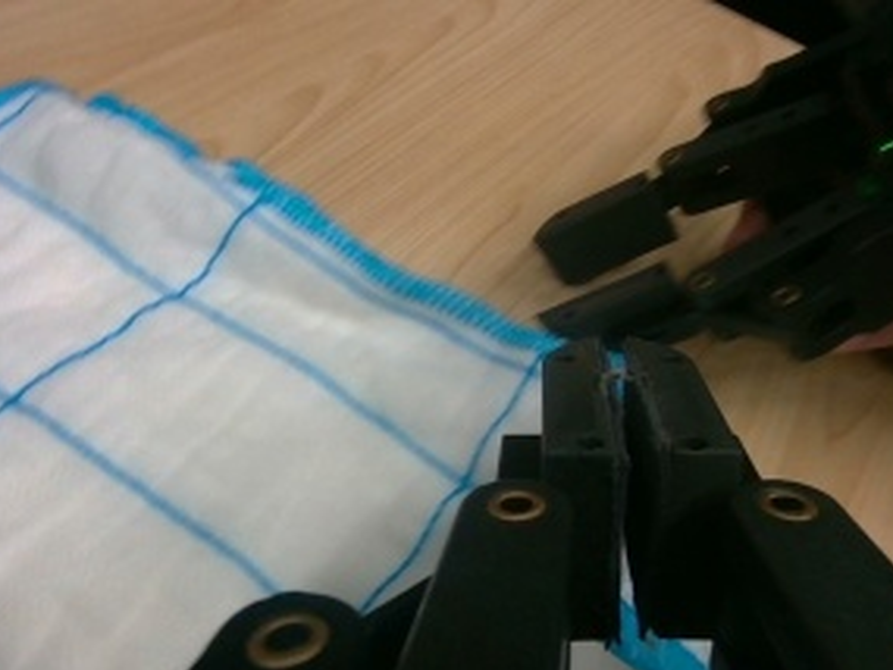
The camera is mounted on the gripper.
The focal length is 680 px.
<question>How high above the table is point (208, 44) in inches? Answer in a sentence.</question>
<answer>It's 0 inches up.</answer>
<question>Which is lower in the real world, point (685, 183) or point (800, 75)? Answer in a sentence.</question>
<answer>It's point (685, 183).</answer>
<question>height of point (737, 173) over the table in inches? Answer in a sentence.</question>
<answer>It's 2 inches up.</answer>
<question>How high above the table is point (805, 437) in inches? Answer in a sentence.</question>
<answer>Its height is 0 inches.</answer>
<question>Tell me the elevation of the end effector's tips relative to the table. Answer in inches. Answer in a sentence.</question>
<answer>The drop is 3 inches.</answer>
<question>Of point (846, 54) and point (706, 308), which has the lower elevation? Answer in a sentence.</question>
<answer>Point (706, 308) is lower.</answer>
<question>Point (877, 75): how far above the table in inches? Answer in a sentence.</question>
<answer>It's 3 inches up.</answer>
